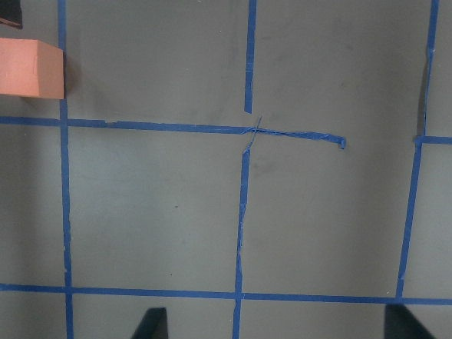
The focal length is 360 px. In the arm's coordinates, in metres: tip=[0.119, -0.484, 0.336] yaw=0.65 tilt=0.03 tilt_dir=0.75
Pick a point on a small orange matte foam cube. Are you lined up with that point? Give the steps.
Small orange matte foam cube: at (31, 63)
Spot straight below the gripper: (249, 202)
Gap right in the picture ≈ -0.246 m
Gap up in the picture ≈ 0.177 m
Picture right, in the arm's axes = (cos(yaw), sin(yaw)) = (cos(0.65), sin(0.65)) = (0.796, 0.605)
Picture up, in the arm's axes = (-sin(yaw), cos(yaw)) = (-0.605, 0.796)
Move = gap right × picture right + gap up × picture up = -0.246 × (0.796, 0.605) + 0.177 × (-0.605, 0.796) = (-0.303, -0.008) m
New position = tip + move = (0.119, -0.484) + (-0.303, -0.008) = (-0.184, -0.492) m
Distance to move = √((-0.303)² + (-0.008)²) = 0.303 m
Lined up (within 0.02 m)? 0.303 ≥ 0.02, so no
